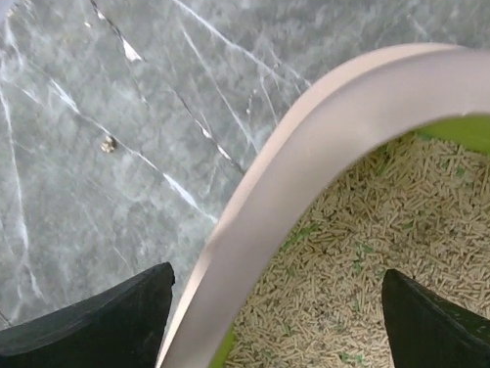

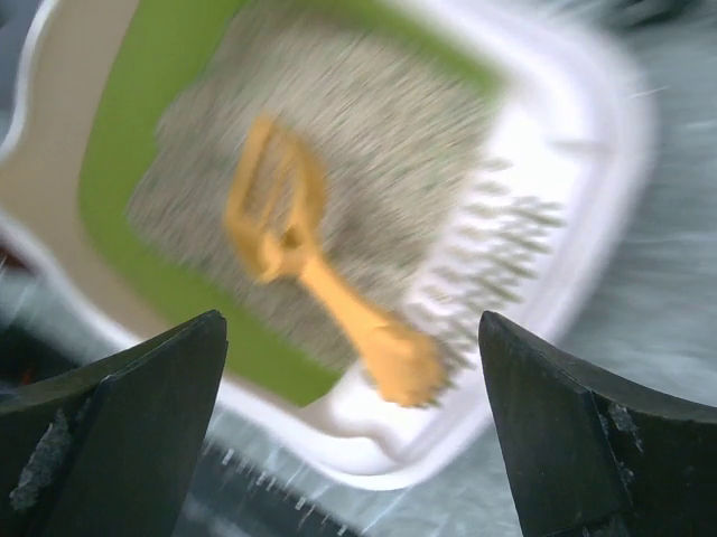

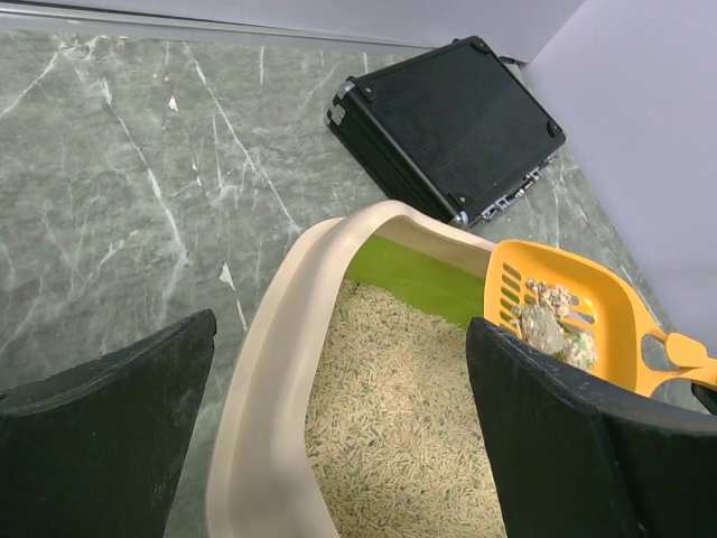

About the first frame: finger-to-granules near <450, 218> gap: 12.1 centimetres
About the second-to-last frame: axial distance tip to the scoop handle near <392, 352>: 2.7 centimetres
